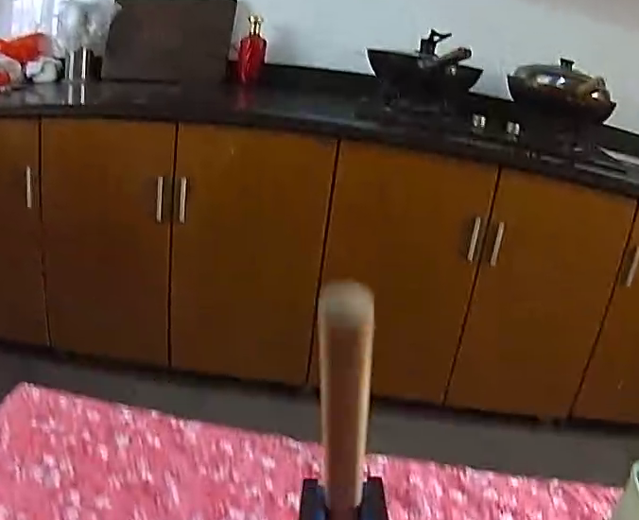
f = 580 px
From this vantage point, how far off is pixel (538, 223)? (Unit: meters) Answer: Approx. 1.34 meters.
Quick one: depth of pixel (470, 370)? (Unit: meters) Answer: Approx. 1.49 meters.
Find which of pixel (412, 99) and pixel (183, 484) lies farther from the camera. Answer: Pixel (412, 99).
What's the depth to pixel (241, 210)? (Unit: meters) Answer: Approx. 1.39 meters.
